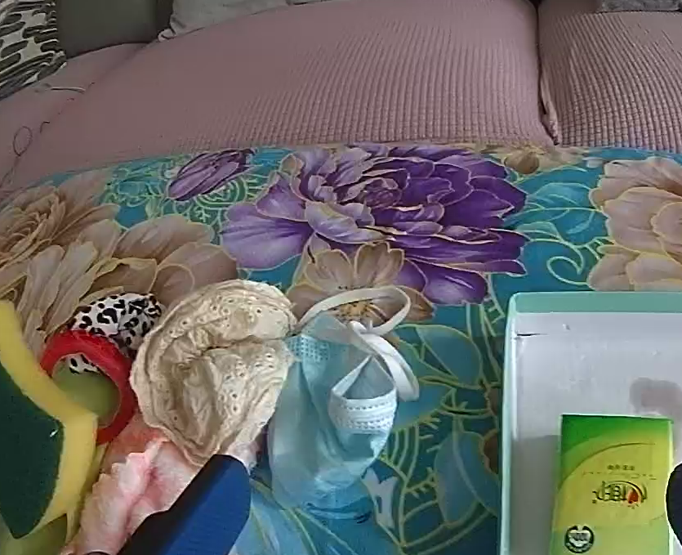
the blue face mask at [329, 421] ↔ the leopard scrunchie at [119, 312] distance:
119 mm
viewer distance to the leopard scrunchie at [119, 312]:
233 mm
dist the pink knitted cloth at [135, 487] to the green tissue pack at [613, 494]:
195 mm
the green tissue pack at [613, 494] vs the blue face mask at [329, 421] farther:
the blue face mask
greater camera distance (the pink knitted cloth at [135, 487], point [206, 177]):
point [206, 177]
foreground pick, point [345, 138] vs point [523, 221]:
point [523, 221]
